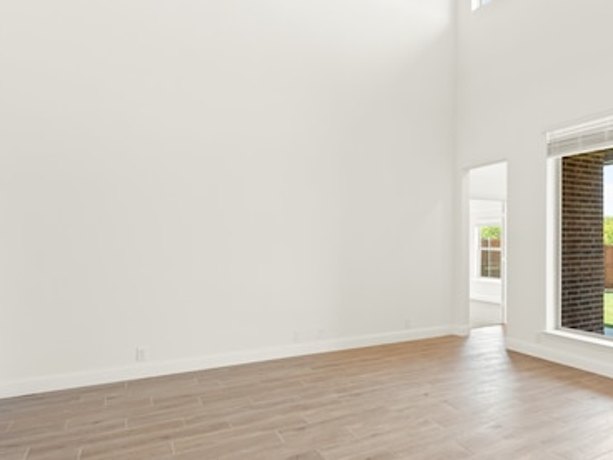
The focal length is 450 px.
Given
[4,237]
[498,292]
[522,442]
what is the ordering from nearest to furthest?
1. [522,442]
2. [4,237]
3. [498,292]

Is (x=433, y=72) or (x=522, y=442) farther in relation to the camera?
(x=433, y=72)

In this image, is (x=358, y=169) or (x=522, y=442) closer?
(x=522, y=442)

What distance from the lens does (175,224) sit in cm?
460

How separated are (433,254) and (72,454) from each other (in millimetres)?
4221

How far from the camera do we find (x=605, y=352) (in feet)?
12.2

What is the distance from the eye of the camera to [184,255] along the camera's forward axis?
4.62m

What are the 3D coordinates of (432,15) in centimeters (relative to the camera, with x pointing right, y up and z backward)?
(167, 278, -573)

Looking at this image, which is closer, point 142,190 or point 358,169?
point 142,190

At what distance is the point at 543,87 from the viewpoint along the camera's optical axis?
4.46m

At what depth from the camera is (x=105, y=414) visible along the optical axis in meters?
3.59

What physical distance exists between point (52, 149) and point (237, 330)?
2.26 metres

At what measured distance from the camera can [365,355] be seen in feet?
15.9

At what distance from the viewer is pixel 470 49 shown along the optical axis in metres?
5.60

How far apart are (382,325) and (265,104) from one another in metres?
2.86

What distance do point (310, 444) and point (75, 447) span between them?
1.44 m

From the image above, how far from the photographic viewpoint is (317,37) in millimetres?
5174

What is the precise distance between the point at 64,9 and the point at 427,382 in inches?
177

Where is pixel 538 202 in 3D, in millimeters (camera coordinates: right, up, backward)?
(2544, 302, -4523)

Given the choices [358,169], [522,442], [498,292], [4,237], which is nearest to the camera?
[522,442]

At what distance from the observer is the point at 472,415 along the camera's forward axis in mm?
3007

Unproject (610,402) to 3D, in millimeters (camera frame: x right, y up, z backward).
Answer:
(2354, -1341, -3055)

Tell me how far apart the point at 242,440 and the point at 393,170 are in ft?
11.9
